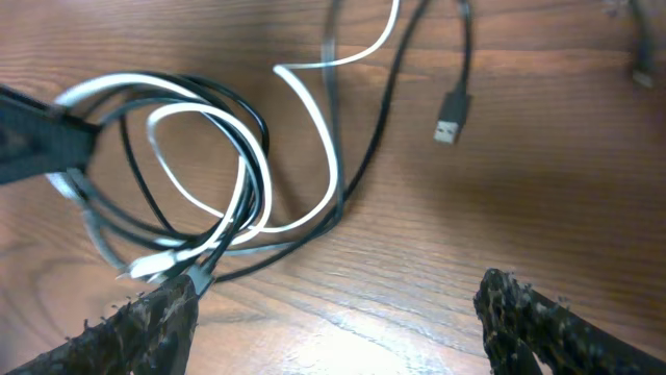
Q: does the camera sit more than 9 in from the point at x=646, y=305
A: No
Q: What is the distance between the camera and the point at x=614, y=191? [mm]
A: 174
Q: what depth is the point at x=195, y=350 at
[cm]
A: 25.0
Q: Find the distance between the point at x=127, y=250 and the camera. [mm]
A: 303
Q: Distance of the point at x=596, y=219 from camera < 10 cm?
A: No
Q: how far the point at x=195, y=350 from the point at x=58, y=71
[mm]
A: 409
